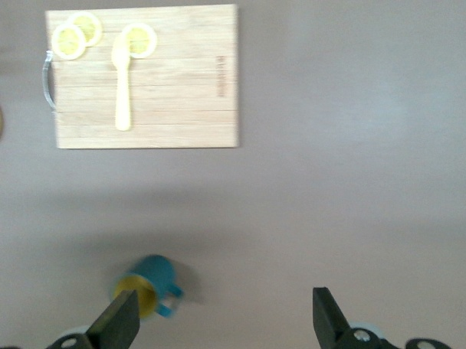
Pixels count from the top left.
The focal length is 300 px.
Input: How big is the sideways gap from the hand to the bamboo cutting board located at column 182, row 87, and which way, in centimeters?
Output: 9.6 cm to the left
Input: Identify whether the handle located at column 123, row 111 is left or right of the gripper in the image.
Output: left
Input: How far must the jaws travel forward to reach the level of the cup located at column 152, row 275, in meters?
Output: around 0.309 m
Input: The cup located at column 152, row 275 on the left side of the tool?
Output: yep
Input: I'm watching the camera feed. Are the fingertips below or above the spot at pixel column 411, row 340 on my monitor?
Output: above
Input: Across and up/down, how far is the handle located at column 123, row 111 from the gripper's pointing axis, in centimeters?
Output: 20.1 cm to the left, then 14.6 cm up
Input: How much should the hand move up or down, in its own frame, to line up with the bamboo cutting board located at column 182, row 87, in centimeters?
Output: 18.5 cm up
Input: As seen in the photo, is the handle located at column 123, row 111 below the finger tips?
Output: nope
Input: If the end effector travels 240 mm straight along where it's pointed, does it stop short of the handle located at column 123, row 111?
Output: yep
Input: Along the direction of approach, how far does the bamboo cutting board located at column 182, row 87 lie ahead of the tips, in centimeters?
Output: around 36.6 cm
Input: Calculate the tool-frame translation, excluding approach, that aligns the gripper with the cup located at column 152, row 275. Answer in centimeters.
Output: 14.2 cm to the left, then 12.6 cm down
